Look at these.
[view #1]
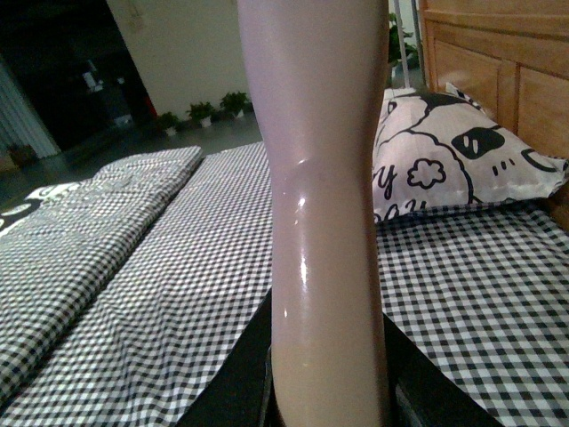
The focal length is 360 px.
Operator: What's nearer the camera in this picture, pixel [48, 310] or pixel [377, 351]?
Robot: pixel [377, 351]
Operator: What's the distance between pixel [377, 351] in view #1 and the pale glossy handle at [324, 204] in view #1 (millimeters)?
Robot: 31 millimetres
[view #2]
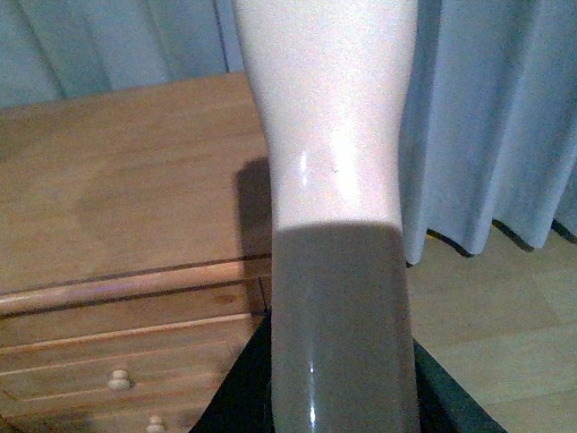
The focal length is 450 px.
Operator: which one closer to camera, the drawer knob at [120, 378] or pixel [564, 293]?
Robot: the drawer knob at [120, 378]
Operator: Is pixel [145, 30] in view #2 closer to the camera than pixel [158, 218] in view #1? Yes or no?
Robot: yes
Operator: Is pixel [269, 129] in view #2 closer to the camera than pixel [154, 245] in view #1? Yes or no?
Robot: yes
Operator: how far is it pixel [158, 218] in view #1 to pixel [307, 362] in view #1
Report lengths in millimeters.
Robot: 1287 millimetres
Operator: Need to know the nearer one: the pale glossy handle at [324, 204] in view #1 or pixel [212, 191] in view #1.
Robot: the pale glossy handle at [324, 204] in view #1
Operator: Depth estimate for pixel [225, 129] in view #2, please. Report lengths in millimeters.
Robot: 607 millimetres
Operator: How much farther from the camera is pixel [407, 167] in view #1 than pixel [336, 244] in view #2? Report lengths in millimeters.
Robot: 662 millimetres
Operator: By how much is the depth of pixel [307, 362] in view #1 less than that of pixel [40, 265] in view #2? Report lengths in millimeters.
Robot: 386 millimetres
